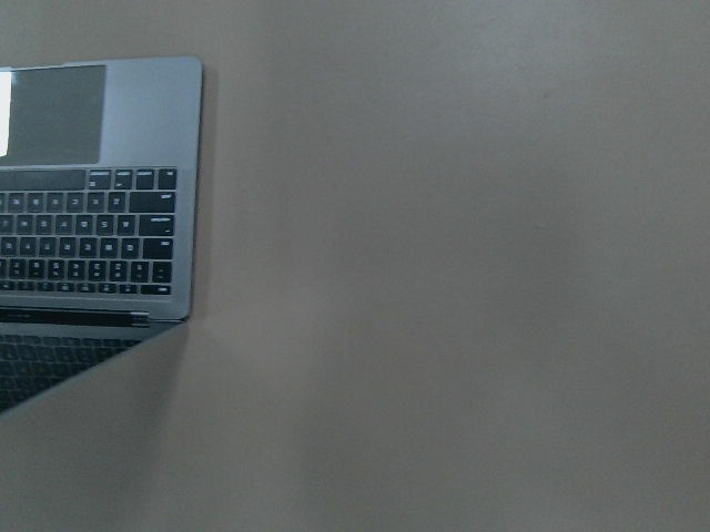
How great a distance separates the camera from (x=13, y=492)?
424 mm

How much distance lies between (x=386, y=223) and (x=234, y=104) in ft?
0.493

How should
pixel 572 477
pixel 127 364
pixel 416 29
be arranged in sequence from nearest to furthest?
pixel 572 477, pixel 416 29, pixel 127 364

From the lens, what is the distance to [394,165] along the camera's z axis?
0.369 m

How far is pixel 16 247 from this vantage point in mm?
413

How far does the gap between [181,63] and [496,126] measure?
24.5cm

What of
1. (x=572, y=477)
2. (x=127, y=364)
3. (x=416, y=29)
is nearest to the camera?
(x=572, y=477)

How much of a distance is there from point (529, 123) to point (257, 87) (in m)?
0.202

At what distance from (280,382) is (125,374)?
0.127 metres

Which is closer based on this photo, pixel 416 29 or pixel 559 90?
pixel 559 90

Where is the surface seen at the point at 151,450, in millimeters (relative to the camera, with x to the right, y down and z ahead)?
(-159, 145, 398)

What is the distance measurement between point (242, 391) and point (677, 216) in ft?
1.054

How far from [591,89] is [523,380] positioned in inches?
7.87

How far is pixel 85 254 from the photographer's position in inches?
15.77

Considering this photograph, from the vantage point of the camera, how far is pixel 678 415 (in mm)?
320

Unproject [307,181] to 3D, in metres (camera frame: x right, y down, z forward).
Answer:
(-0.036, -0.062, 0.381)

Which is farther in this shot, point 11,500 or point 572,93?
point 11,500

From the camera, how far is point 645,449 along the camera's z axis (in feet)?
1.060

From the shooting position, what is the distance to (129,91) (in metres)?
0.405

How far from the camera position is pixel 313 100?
0.384 meters

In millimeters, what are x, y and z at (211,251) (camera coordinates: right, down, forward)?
(-111, -10, 392)

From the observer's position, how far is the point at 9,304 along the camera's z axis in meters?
0.411

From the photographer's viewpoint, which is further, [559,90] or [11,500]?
[11,500]
